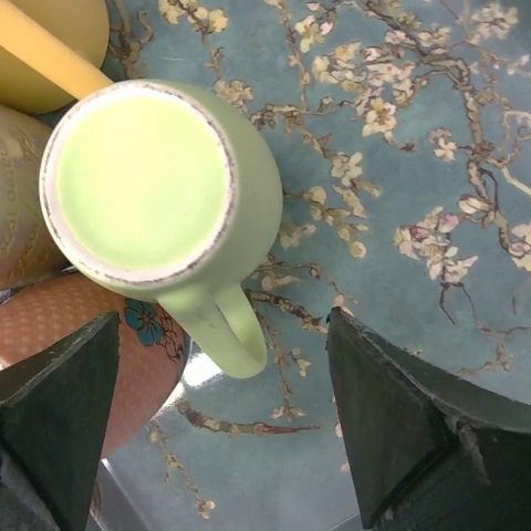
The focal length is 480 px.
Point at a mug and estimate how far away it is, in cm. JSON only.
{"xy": [163, 185], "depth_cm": 13.1}
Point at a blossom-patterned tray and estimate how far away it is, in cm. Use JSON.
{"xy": [492, 220], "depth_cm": 22.0}
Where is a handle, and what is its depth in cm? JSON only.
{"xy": [215, 315], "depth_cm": 15.2}
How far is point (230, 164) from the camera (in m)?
0.129
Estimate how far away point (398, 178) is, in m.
0.223
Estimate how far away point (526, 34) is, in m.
0.212
